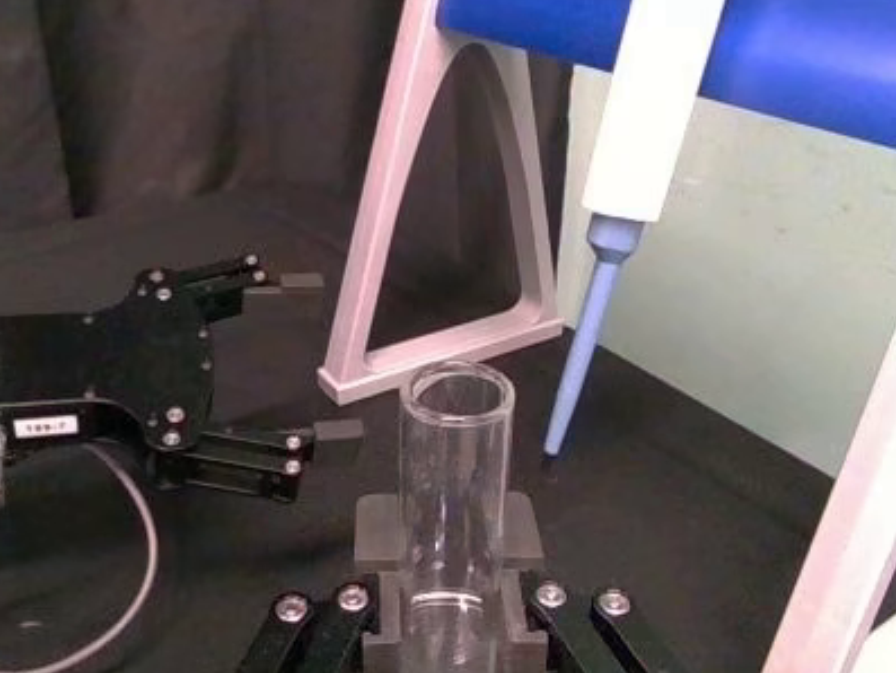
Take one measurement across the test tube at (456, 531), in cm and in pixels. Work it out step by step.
True span ~ 1.6 cm
Edge pixels: (405, 531), (502, 531)
Apparent span = 502 - 405 = 97 px
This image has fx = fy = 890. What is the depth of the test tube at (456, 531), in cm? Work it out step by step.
Distance from the camera = focal length * true span / apparent span = 890 * 1.6 / 97 = 14.7 cm
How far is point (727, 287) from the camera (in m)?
0.827
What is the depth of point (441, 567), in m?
0.145
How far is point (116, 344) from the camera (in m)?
0.330
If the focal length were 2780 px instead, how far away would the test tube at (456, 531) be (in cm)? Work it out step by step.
Distance from the camera = focal length * true span / apparent span = 2780 * 1.6 / 97 = 45.9 cm
